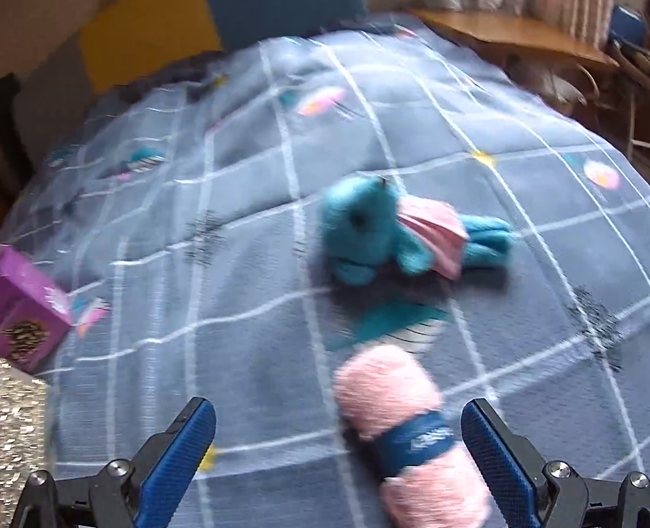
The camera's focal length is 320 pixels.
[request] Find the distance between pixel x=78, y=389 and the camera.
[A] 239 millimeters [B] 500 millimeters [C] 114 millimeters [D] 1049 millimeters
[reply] [A]
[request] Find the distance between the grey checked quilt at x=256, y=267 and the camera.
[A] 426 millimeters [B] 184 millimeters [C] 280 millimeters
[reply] [C]
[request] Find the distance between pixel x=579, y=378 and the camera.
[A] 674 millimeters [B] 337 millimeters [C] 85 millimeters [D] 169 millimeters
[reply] [D]
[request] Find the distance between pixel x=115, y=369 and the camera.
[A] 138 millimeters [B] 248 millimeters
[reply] [B]
